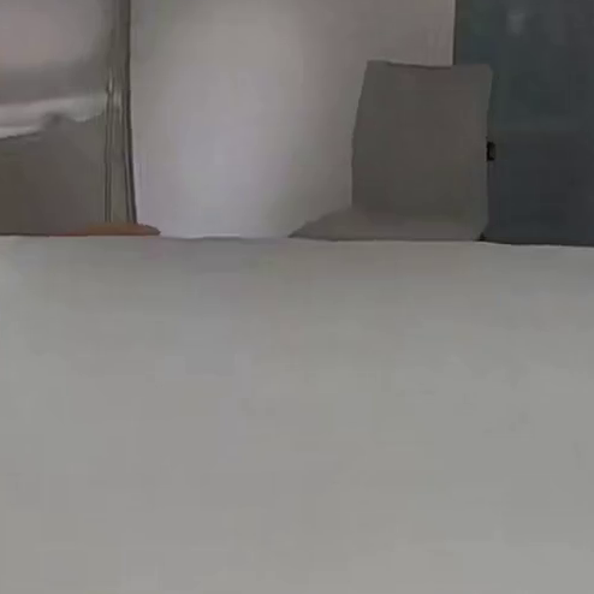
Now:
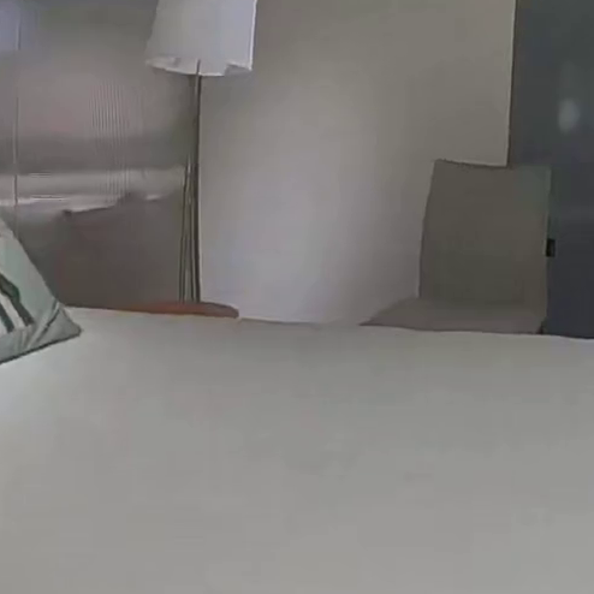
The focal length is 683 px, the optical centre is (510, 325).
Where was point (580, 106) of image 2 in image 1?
[529, 10]
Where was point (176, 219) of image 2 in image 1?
[103, 141]
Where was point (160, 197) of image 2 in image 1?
[88, 120]
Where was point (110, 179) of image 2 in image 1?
[34, 108]
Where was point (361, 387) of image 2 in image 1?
[250, 306]
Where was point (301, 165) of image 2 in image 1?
[236, 79]
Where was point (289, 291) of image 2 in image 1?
[216, 206]
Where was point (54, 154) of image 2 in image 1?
out of view
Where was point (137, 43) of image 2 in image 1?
out of view
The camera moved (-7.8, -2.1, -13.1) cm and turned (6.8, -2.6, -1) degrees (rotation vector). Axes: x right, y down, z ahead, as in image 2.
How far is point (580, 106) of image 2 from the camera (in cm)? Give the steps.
In image 1: (529, 10)
Lens distortion: too large to triangulate
Depth by eye ≈ 275.0 cm
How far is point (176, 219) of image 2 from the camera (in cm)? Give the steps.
In image 1: (103, 141)
Lens distortion: too large to triangulate
Depth by eye ≈ 259.6 cm
